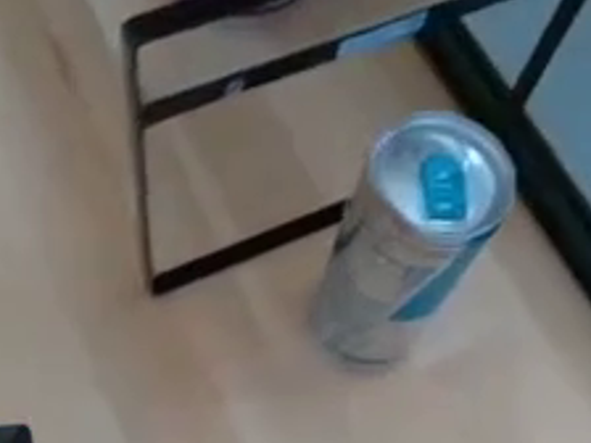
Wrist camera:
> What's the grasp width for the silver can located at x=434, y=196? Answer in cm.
4.9
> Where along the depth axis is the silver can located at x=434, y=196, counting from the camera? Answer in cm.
30.3
